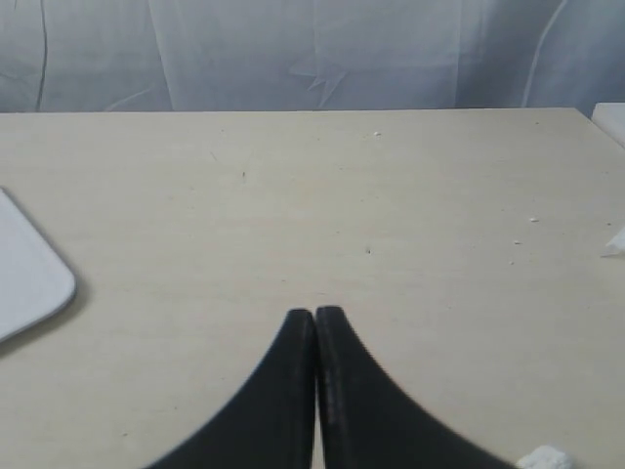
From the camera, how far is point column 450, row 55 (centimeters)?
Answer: 69.1
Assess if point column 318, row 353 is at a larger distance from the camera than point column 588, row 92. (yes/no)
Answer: No
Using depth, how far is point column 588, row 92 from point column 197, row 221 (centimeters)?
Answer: 60.7
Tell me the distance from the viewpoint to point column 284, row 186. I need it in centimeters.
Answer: 49.7
